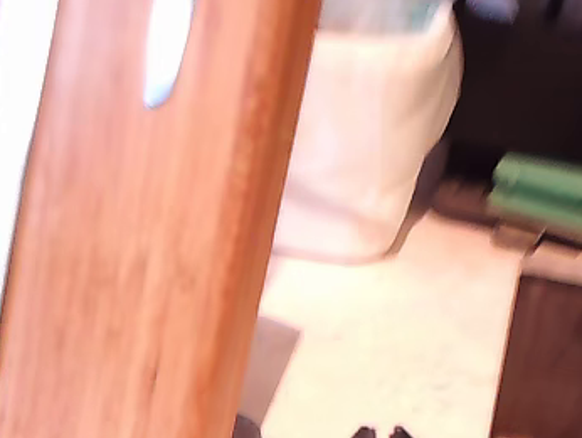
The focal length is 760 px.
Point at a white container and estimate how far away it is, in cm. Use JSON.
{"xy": [382, 91], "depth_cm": 50.5}
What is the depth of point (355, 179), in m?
0.55
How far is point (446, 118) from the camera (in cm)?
60.0
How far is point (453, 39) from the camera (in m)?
0.55
